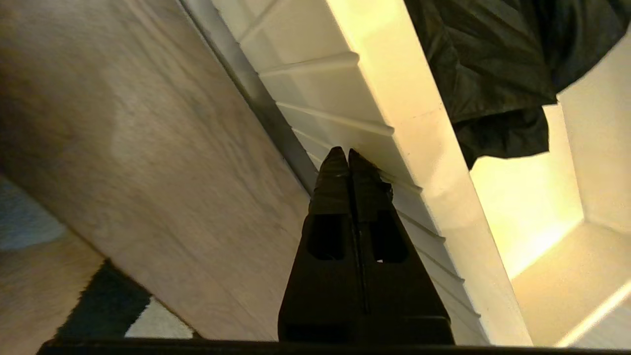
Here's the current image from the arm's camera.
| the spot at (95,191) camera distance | 17.1 in |
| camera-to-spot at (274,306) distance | 23.0 in |
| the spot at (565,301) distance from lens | 11.2 in |
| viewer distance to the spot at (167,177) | 18.3 in |
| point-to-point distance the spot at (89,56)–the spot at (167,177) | 7.1 in |
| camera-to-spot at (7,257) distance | 16.3 in |
